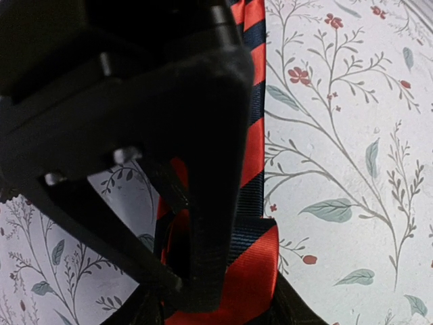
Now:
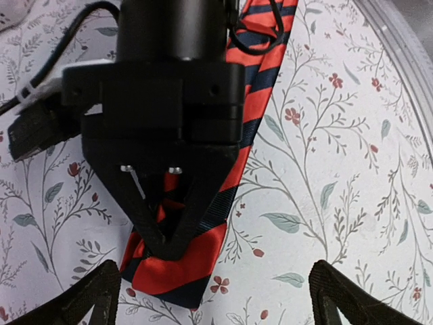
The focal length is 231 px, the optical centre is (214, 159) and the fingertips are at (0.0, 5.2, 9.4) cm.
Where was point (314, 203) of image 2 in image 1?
[361, 174]
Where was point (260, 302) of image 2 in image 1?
[327, 316]
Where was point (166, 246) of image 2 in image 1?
[187, 296]
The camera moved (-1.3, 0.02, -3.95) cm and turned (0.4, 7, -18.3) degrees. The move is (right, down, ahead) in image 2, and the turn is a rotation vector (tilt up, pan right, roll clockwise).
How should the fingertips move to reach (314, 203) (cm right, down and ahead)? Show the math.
Match in image 1: (361, 174)
Lens distortion: too large to triangulate
Estimated depth ≈ 16.8 cm
Right of the camera ≈ 7.8 cm
Down from the camera ≈ 3.5 cm
Offset = (right, down, depth) - fingertips = (7.8, 3.5, 16.8) - (0.0, 5.2, 9.4) = (7.8, -1.7, 7.4) cm
Between the fingers? no
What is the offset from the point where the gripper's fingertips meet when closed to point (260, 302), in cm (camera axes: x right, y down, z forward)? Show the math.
Match in image 1: (327, 316)
Lens distortion: too large to triangulate
Estimated depth ≈ 14.5 cm
Right of the camera ≈ 3.3 cm
Down from the camera ≈ 10.5 cm
Offset = (right, down, depth) - fingertips = (3.3, 10.5, 14.5) - (0.0, 5.2, 9.4) = (3.3, 5.3, 5.1) cm
Between the fingers? no
